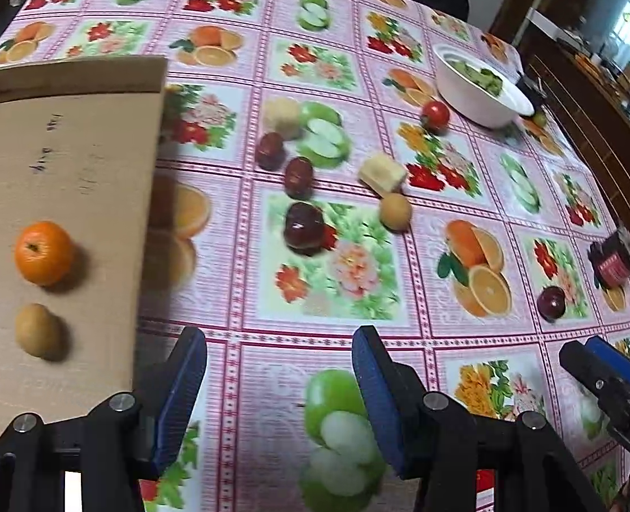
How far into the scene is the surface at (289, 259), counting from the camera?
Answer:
0.221 m
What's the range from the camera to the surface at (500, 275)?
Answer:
0.268 m
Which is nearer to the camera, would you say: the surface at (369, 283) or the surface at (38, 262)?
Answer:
the surface at (38, 262)
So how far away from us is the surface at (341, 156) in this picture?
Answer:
0.284 m
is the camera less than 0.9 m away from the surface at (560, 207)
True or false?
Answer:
true
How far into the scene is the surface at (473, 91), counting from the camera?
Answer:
0.331 m
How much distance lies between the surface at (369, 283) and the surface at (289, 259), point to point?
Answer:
0.055 m
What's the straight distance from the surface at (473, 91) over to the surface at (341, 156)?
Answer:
0.193 m
